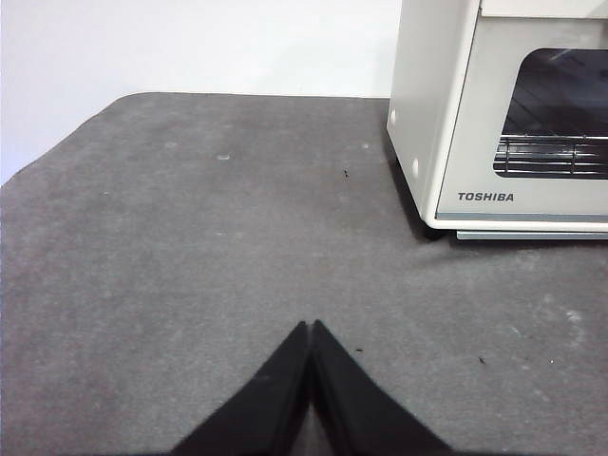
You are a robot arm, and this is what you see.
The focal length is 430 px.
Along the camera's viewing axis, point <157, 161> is 492 mm out.
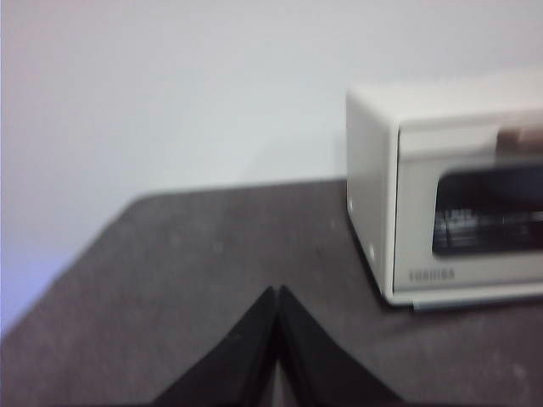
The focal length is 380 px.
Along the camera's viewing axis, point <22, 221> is 774 mm out.
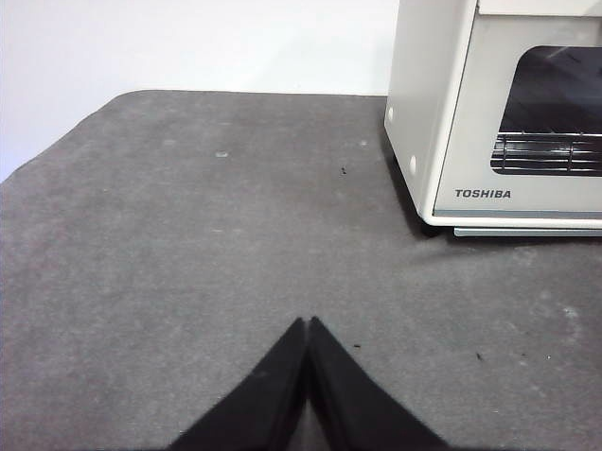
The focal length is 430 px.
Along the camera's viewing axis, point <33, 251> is 348 mm out.
